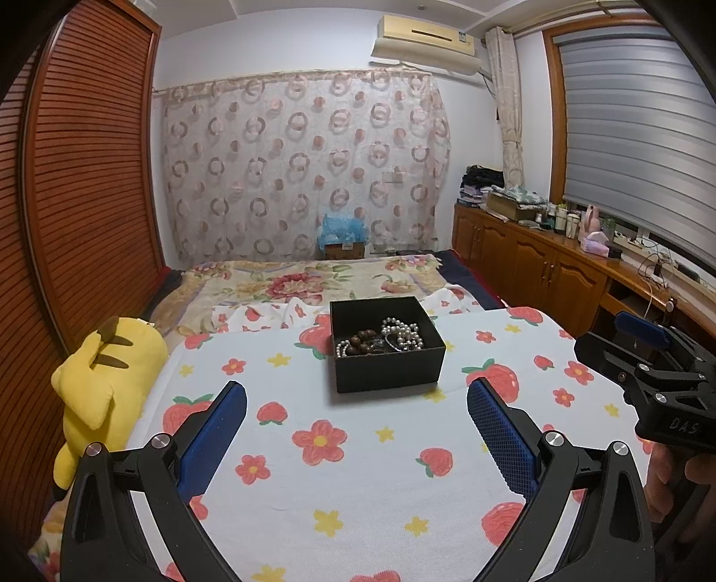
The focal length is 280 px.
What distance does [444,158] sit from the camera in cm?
198.2

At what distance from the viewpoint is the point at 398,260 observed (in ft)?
4.905

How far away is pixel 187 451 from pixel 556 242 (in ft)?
5.500

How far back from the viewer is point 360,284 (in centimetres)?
126.4

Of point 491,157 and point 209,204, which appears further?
point 491,157

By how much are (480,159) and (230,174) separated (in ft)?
6.910

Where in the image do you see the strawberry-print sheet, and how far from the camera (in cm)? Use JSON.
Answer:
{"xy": [358, 469], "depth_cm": 22.8}

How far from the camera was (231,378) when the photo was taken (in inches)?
13.15

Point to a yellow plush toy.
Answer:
(107, 384)

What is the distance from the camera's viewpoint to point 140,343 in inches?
19.94

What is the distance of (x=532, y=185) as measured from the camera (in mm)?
1702

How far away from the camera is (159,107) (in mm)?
1325

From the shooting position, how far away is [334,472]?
0.740ft

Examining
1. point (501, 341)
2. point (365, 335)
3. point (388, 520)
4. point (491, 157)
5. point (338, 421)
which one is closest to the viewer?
point (388, 520)

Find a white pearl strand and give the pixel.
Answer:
[402, 336]

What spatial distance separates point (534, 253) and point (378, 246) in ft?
4.153

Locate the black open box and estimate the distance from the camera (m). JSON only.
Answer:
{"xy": [386, 371], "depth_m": 0.307}

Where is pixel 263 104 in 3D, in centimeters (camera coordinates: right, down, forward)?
(-70.3, -150.0, 157.1)

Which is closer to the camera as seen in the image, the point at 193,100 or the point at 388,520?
the point at 388,520

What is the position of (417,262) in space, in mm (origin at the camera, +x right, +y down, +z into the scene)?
(331, -234, 1491)

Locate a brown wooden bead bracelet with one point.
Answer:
[365, 342]

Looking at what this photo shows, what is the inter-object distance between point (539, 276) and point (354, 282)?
1096 mm
